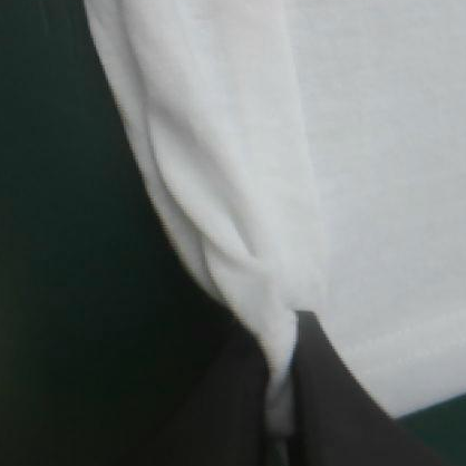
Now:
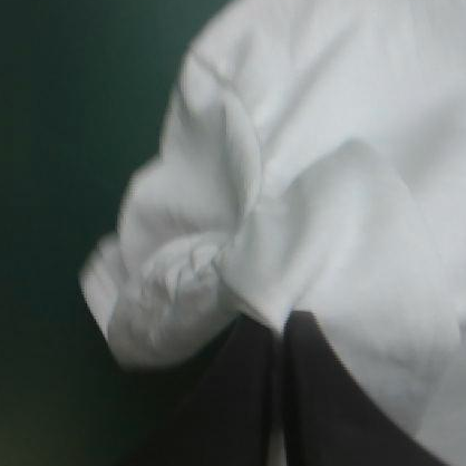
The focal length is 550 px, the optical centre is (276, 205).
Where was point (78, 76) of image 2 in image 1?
out of view
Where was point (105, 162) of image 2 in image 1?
out of view
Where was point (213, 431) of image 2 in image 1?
on the gripper
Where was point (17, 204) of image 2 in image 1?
out of view
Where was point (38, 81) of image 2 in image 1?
out of view
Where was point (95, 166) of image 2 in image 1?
out of view
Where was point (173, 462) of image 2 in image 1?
on the gripper
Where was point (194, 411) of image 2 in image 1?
on the gripper
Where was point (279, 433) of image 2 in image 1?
on the gripper
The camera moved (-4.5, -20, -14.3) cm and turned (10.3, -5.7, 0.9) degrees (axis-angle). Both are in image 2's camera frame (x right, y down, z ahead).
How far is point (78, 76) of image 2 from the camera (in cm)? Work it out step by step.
Match in image 1: out of view, so can't triangulate
Estimated depth ≈ 31.5 cm
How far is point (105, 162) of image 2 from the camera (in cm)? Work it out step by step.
Match in image 1: out of view, so can't triangulate
Estimated depth ≈ 31.1 cm
